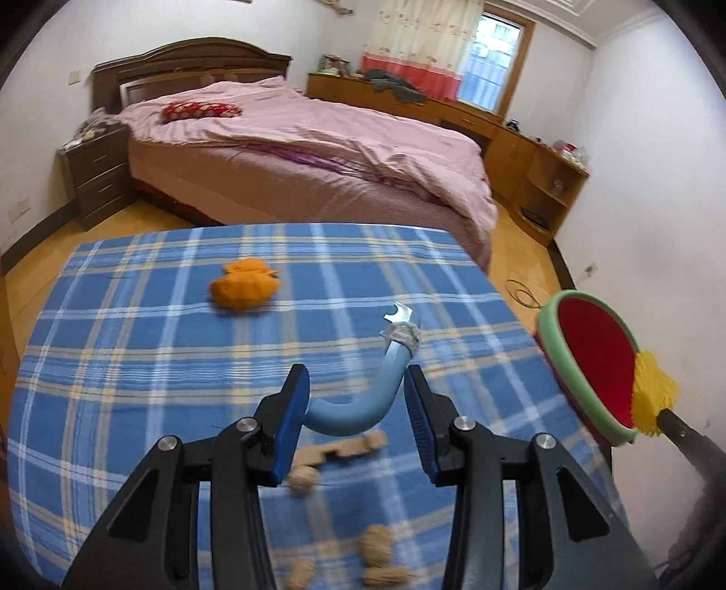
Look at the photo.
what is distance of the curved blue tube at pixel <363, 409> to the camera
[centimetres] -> 10.6 cm
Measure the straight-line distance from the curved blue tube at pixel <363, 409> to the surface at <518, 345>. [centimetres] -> 23.8 cm
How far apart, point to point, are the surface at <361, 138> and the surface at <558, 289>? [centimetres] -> 162.6 cm
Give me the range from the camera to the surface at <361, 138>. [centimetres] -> 89.4 cm
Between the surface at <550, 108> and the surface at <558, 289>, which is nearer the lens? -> the surface at <558, 289>
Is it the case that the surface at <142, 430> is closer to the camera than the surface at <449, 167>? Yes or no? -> yes
